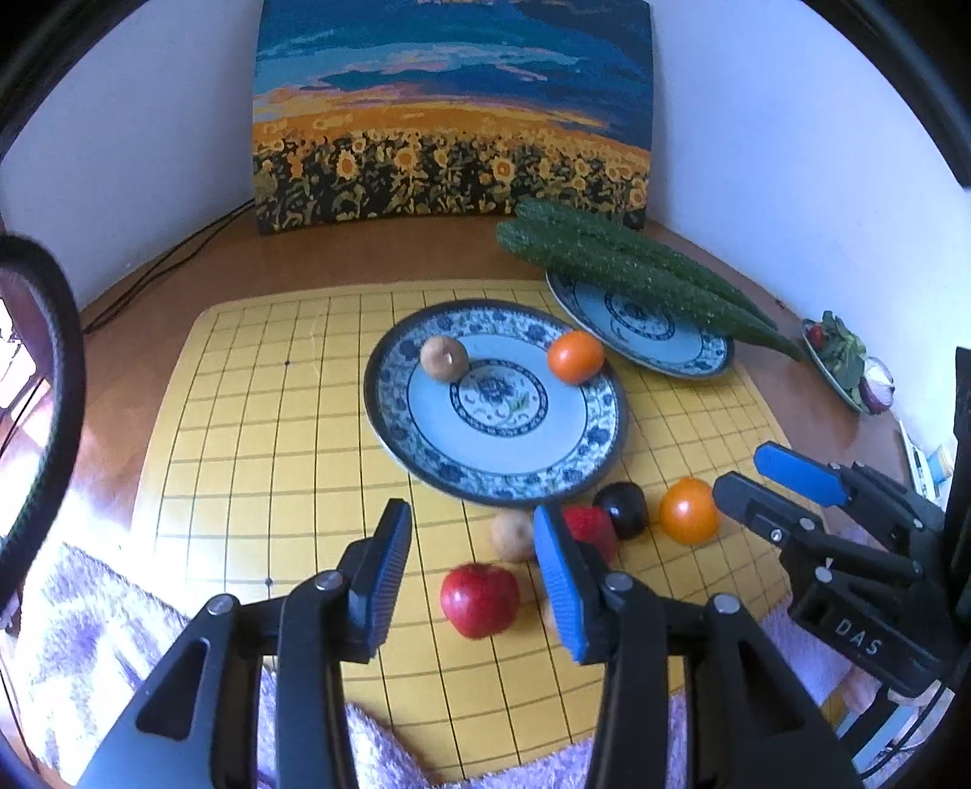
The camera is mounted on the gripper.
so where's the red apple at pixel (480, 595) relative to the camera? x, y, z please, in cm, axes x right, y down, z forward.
(0.4, 6.5, 12.1)
